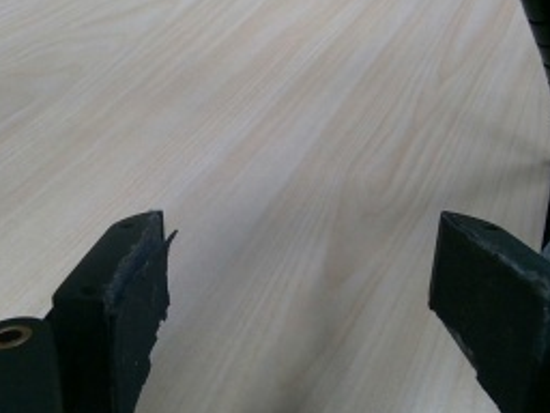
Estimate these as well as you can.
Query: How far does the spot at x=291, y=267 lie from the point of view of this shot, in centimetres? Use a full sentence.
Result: The range from the camera to the spot at x=291, y=267 is 17.5 cm.
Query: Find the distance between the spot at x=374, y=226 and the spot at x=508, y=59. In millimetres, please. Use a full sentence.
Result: distance from the spot at x=374, y=226 to the spot at x=508, y=59 is roughly 175 mm
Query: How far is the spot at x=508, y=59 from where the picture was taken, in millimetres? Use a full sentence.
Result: The camera is separated from the spot at x=508, y=59 by 294 mm.
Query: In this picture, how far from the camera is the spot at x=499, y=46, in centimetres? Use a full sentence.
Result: The distance from the camera to the spot at x=499, y=46 is 30.3 cm.
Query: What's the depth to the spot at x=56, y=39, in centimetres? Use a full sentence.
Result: Looking through the camera, the spot at x=56, y=39 is about 25.0 cm away.
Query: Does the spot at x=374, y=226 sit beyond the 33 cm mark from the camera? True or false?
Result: False.
